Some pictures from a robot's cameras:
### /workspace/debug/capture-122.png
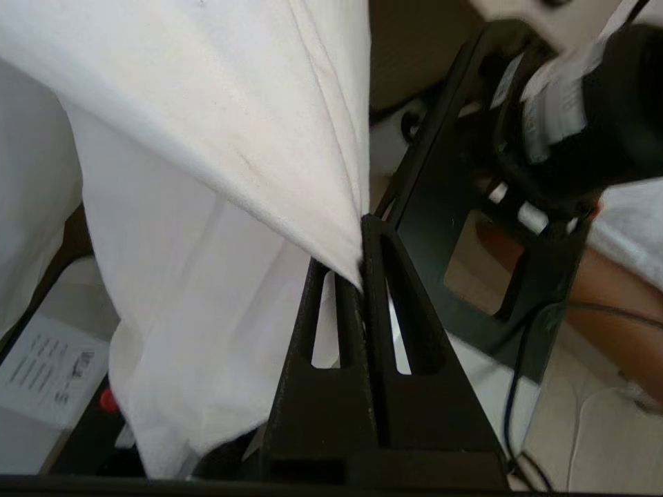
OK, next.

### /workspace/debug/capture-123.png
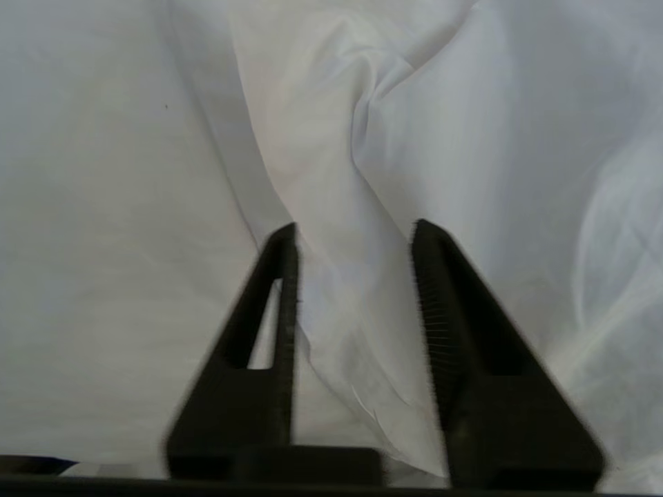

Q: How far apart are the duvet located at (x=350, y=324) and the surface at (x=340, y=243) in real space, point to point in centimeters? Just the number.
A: 3.8
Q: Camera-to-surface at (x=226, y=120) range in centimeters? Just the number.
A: 15.0
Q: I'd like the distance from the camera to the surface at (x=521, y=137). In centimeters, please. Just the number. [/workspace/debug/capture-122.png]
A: 29.0
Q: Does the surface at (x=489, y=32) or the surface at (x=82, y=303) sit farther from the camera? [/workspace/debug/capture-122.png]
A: surface at (x=82, y=303)
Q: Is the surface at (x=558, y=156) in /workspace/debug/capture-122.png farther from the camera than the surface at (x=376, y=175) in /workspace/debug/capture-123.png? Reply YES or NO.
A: YES.
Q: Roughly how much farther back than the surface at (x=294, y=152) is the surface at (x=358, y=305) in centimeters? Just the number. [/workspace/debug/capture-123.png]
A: 2.6
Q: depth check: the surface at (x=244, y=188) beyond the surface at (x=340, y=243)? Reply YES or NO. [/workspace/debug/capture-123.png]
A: NO.
